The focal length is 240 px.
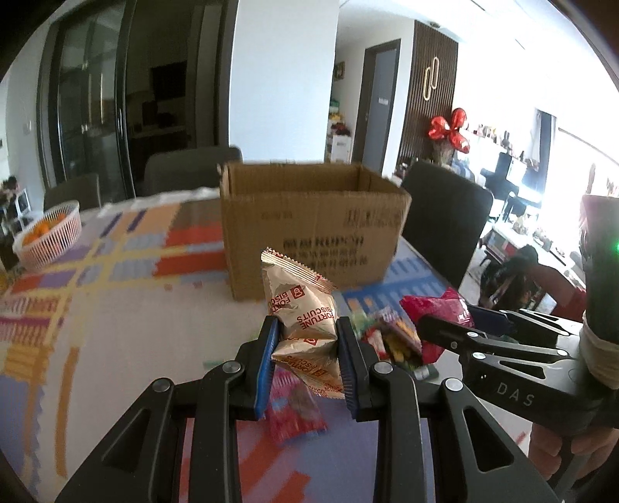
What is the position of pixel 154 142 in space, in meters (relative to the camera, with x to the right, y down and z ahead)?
(-2.128, -1.689, 2.500)

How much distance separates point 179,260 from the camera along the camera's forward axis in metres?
0.375

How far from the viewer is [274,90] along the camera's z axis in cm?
109.8

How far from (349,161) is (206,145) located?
8.720 feet

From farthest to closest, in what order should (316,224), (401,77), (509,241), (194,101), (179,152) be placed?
(401,77), (509,241), (194,101), (179,152), (316,224)

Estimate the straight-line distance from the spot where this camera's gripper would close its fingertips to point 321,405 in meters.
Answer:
0.136

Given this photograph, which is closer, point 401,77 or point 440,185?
point 440,185

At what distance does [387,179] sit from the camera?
0.327 meters

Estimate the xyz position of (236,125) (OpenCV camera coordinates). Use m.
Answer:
(-0.408, -0.799, 1.176)

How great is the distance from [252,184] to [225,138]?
111.2 centimetres

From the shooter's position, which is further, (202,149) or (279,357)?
(202,149)

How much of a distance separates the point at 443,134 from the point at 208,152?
249.4cm

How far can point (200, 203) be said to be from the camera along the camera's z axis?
570 mm

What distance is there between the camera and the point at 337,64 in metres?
3.152

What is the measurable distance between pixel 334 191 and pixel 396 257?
17.2 cm

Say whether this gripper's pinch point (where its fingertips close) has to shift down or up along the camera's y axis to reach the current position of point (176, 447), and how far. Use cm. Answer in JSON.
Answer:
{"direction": "down", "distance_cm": 2.5}

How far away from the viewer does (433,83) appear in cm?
172.4

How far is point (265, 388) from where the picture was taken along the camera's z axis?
7.8cm

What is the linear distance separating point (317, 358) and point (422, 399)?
0.185 ft

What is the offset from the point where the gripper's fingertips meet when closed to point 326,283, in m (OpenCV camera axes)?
(0.012, -0.023, 0.010)

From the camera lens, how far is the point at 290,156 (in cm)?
138.7

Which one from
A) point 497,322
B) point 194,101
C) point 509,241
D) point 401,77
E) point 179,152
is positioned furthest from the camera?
point 401,77

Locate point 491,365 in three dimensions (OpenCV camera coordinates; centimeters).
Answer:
(8.5, 4.7, 7.7)

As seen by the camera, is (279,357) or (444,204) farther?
(444,204)

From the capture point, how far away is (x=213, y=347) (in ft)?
0.829

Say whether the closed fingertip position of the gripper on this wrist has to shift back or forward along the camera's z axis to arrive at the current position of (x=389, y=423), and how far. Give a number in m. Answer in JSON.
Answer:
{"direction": "back", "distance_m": 0.078}

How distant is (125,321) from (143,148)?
136.78 inches
